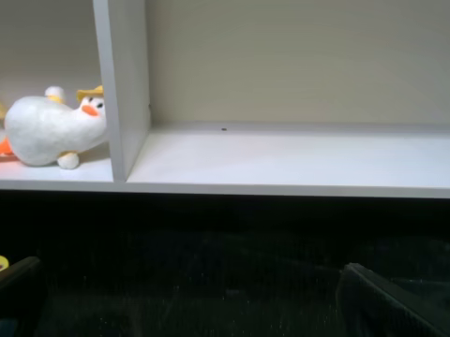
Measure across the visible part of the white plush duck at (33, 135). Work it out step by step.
Physical span ~ 7.3 cm
Edge pixels: (33, 97), (34, 165)
Span in the image = sqrt((34 - 33)**2 + (165 - 97)**2) = 68 px
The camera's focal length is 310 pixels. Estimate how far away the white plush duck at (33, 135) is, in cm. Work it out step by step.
Distance = focal length * physical span / span in the image = 310 * 7.3 / 68 = 33.3 cm
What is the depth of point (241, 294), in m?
0.301
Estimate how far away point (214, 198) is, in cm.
44.4
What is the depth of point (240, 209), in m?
0.426
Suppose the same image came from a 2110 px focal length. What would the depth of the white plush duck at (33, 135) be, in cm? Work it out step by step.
Distance = focal length * physical span / span in the image = 2110 * 7.3 / 68 = 226.5 cm
